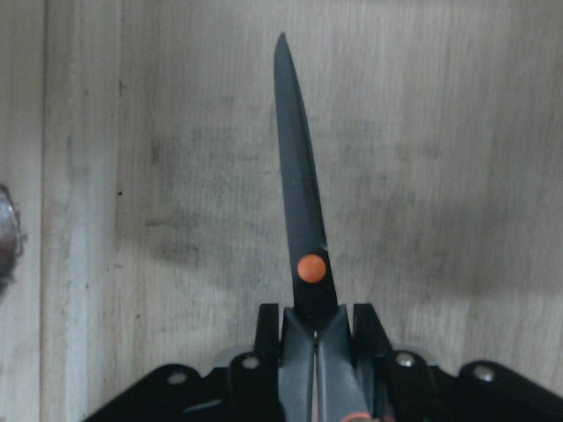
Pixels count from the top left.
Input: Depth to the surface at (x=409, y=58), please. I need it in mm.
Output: Around 168 mm
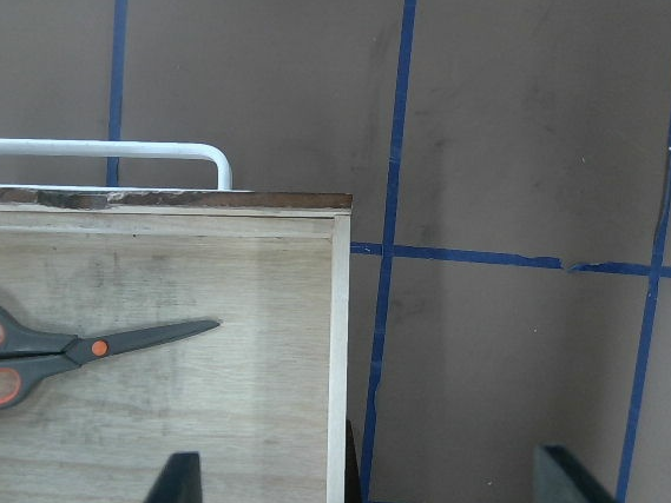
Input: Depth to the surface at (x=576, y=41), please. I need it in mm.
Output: Around 465 mm
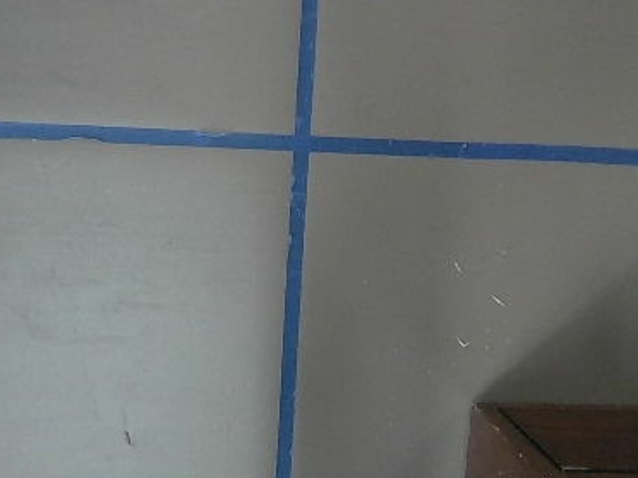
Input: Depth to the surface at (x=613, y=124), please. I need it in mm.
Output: Around 514 mm
